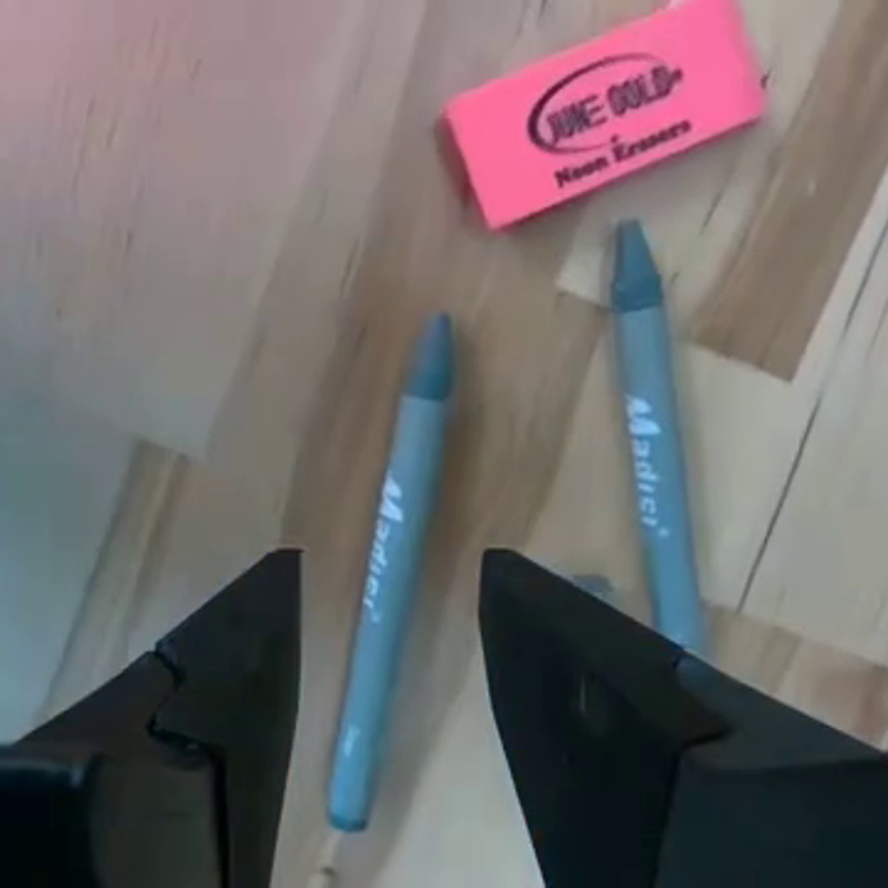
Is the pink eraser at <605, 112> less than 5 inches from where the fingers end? yes
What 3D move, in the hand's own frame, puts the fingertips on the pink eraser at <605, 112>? right 1.2 inches, then up 2.5 inches, then forward 1.4 inches
